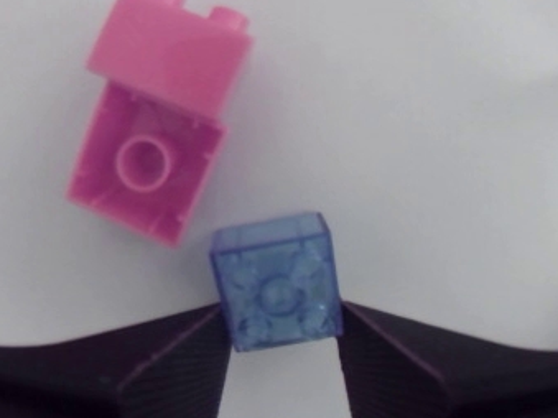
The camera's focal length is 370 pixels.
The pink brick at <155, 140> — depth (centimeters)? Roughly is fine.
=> 8 cm.
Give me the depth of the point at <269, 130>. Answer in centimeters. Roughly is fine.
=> 10 cm.
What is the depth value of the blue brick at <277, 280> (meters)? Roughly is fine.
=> 0.09 m.
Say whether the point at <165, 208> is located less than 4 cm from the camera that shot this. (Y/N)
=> N.
